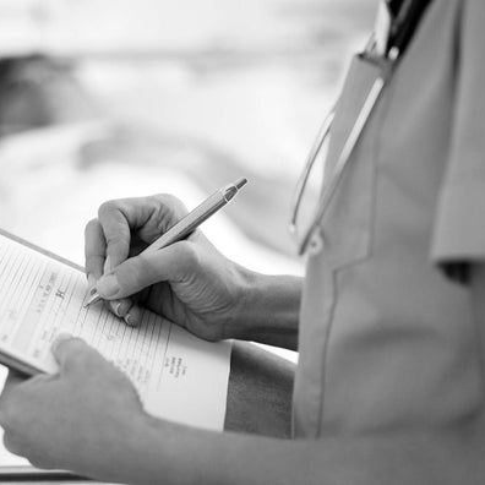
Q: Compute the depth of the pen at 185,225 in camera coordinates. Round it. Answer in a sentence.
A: It's roughly 81 cm from the lens.
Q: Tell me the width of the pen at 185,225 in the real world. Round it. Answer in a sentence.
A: It measures about 1 cm.
